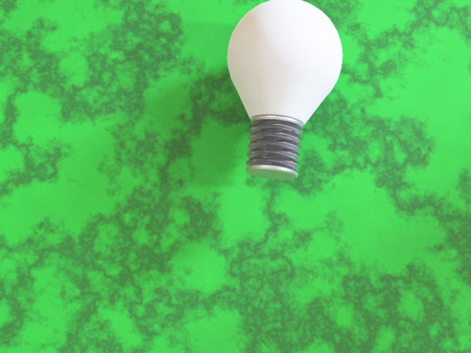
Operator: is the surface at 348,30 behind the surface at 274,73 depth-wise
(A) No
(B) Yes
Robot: (B)
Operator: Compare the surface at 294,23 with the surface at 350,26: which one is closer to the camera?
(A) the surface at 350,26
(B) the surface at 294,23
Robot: (B)
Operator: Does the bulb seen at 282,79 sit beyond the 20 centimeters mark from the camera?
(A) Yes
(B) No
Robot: (A)
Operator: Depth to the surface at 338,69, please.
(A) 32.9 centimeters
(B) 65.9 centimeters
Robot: (A)
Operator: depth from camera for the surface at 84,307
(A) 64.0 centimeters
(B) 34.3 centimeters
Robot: (B)
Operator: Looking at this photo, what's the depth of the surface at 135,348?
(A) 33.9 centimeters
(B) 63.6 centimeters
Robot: (A)
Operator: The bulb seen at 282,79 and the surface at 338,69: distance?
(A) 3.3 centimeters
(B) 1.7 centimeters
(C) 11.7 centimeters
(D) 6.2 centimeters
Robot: (A)
